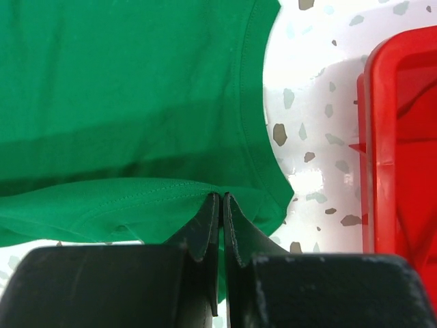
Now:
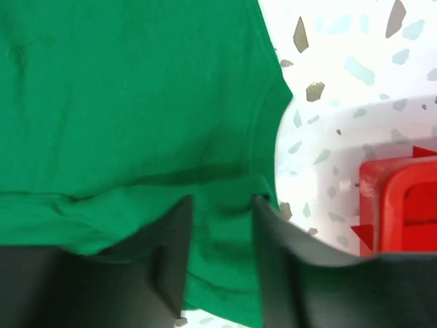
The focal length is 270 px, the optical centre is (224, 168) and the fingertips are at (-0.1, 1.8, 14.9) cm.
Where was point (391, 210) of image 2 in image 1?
[381, 89]
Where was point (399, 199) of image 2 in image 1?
[390, 74]
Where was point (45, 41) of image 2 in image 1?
out of view
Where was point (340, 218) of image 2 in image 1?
[339, 141]
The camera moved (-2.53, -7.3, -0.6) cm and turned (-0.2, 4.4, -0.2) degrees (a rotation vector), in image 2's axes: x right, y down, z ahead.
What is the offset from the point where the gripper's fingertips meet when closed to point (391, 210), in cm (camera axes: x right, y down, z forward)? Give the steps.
Same point in image 1: (381, 89)
Lens distortion: small
With the camera's turn undone = (381, 89) rotated by (0.2, -4.4, 0.2) degrees = (355, 92)
Shift in y = 92 - 210 = -118 px
Pixels from centre = 92 - 168 = -76 px
Depth = (focal length * move down - pixels from centre * move ahead) / shift = (270 * (-7.3) - (-76) * (-0.6)) / (-118) = (-1971 - 45.6) / (-118) = -2016.6 / (-118) = 17.1 cm
Right of the camera ≈ 10.8 cm
Down from the camera ≈ 2.7 cm
From the fingertips = (right, down, depth) - fingertips = (10.8, 2.7, 17.1) - (-0.1, 1.8, 14.9) = (10.9, 0.9, 2.2) cm
If I closed now, would that point be between the fingertips? no
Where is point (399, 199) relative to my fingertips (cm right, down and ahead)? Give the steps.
Same point in image 1: (390, 74)
Lens distortion: small
With the camera's turn undone = (390, 74) rotated by (0.2, -4.4, 0.2) degrees = (363, 77)
Shift in y = 77 - 199 = -122 px
Pixels from centre = 77 - 168 = -91 px
Depth = (focal length * move down - pixels from centre * move ahead) / shift = (270 * (-7.3) - (-91) * (-0.6)) / (-122) = (-1971 - 54.6) / (-122) = -2025.6 / (-122) = 16.6 cm
Right of the camera ≈ 11.0 cm
Down from the camera ≈ 1.9 cm
From the fingertips = (right, down, depth) - fingertips = (11.0, 1.9, 16.6) - (-0.1, 1.8, 14.9) = (11.1, 0.1, 1.7) cm
If I closed now, would that point be between the fingertips? no
